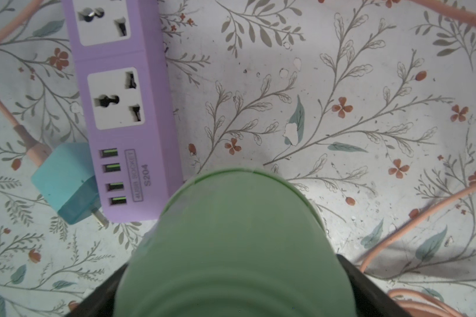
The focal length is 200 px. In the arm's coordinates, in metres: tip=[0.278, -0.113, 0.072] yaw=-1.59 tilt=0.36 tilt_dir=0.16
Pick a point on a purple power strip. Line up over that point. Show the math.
Purple power strip: pixel (110, 8)
Spot straight below the gripper: (247, 211)
Offset right in the image ≈ -0.081 m
Offset up in the image ≈ 0.129 m
Image right, in the arm's axes = (cos(yaw), sin(yaw)) = (cos(-1.59), sin(-1.59)) = (-0.019, -1.000)
Image up, in the arm's axes = (-sin(yaw), cos(yaw)) = (1.000, -0.019)
Move = offset right * image right + offset up * image up = -0.081 * (-0.019, -1.000) + 0.129 * (1.000, -0.019) = (0.131, 0.079) m
Goal = tip + move = (0.278, -0.113) + (0.131, 0.079) = (0.409, -0.034) m
Distance to move = sqrt(0.131^2 + 0.079^2) = 0.153 m
Lined up before the move (within 0.02 m)? 0.153 >= 0.02, so no
